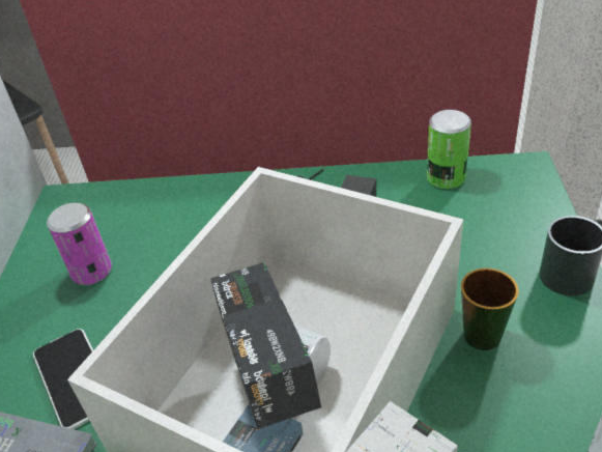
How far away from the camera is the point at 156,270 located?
1057 millimetres

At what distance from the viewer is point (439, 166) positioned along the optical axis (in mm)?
1110

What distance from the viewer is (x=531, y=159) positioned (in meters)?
1.182

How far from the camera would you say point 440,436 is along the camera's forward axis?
58.7 cm

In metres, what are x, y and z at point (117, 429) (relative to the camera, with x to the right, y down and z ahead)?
(-0.202, 0.224, 0.725)

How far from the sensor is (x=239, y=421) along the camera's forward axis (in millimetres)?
805

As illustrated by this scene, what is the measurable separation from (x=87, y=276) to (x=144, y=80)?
1.638 ft

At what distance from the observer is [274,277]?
1.018 m

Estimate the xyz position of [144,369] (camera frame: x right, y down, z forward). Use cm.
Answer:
(-19.1, 17.5, 80.6)

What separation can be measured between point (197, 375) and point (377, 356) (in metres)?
0.244

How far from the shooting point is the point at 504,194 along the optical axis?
1.119m

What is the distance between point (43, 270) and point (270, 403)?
568 mm

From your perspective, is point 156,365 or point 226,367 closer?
point 156,365

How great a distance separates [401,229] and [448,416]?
0.791ft

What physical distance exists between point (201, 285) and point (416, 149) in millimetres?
746

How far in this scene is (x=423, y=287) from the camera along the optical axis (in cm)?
75.3

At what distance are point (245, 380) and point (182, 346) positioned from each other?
227 millimetres

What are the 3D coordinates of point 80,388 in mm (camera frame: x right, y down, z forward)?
(-234, 172, 697)

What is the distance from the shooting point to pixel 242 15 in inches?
49.55
